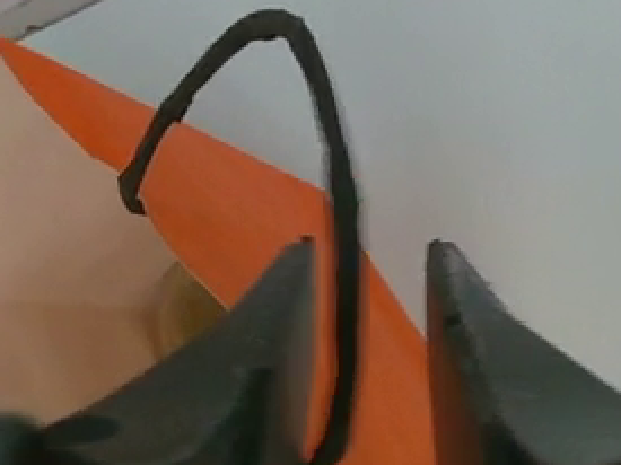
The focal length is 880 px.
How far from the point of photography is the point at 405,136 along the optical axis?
0.458m

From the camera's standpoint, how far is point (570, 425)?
2.85 inches

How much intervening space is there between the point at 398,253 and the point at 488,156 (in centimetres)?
6.8

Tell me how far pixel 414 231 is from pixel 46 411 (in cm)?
19.5

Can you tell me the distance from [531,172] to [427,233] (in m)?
0.061

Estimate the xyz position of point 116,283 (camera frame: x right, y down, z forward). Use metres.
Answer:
(-0.090, 0.023, 0.422)

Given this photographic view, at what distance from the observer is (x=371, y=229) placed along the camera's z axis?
460 mm

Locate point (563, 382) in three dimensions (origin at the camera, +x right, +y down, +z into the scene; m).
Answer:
(0.025, 0.014, 0.085)

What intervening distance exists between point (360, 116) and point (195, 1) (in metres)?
0.127

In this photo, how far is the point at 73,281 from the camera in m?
0.397

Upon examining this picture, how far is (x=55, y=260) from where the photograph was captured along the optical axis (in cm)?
37.4

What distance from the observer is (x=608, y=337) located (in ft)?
1.357

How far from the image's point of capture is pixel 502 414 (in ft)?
0.250

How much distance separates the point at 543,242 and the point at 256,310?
34.2 centimetres

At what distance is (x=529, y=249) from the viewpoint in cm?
43.1

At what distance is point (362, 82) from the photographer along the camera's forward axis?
0.470 meters

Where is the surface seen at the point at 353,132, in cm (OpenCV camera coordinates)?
(2.3, -5.4, 47.0)
